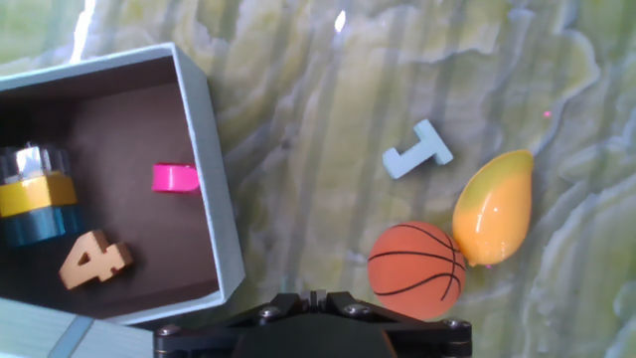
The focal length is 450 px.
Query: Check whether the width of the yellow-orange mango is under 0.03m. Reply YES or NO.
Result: NO
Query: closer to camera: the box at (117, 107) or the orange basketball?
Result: Pretty sure it's the orange basketball.
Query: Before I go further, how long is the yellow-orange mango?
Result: 0.068m end to end.
